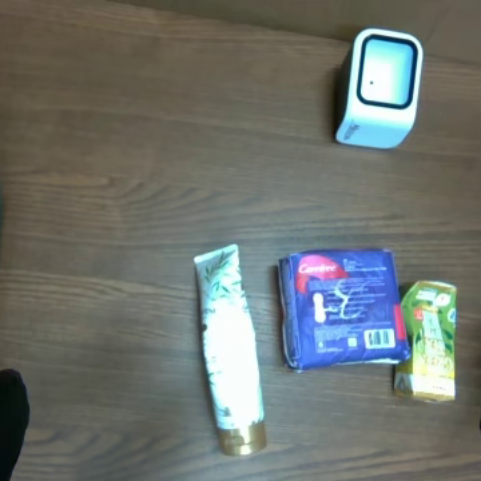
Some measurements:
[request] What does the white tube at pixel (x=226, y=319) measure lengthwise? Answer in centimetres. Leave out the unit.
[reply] 20.8
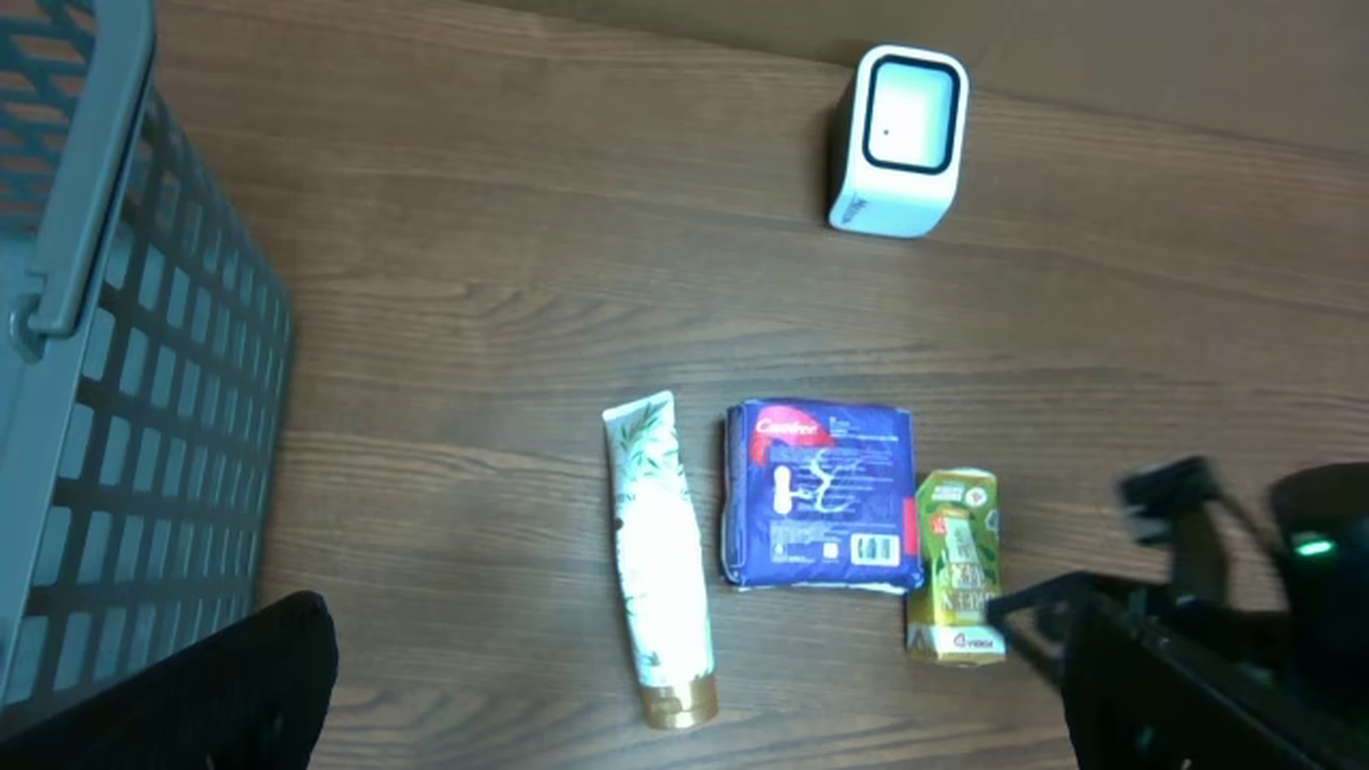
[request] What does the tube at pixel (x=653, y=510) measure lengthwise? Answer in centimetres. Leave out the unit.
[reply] 20.9
